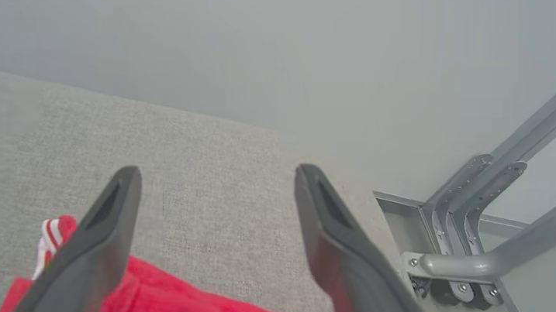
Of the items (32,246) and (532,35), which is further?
(532,35)

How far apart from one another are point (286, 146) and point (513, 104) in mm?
533

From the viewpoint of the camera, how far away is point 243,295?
0.770 ft

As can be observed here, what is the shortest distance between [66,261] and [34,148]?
22.1 centimetres

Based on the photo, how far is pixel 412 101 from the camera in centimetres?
68.9

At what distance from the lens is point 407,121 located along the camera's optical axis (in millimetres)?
724

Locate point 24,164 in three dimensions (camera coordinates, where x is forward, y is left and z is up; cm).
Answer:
(23.7, 17.0, -0.7)

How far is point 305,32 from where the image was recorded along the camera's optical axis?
0.571m

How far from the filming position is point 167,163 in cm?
28.6

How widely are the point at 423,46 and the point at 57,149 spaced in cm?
53.8

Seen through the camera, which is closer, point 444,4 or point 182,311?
point 182,311

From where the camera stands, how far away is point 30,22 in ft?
1.651

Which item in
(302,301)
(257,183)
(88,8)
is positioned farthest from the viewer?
(88,8)

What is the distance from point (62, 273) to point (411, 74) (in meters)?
0.646

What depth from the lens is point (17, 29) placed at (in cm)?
51.0

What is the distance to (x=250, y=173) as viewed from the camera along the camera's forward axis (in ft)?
1.022

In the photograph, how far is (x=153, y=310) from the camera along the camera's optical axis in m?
0.185

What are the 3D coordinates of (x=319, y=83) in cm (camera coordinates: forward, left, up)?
(64.4, -6.9, 12.1)

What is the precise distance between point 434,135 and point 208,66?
1.427ft

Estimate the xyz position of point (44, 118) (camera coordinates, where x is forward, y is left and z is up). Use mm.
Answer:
(273, 181, 28)

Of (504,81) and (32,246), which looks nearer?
(32,246)

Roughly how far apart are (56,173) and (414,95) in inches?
23.11

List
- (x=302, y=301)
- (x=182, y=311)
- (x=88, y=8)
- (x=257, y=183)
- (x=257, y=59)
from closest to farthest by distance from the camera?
1. (x=182, y=311)
2. (x=302, y=301)
3. (x=257, y=183)
4. (x=88, y=8)
5. (x=257, y=59)
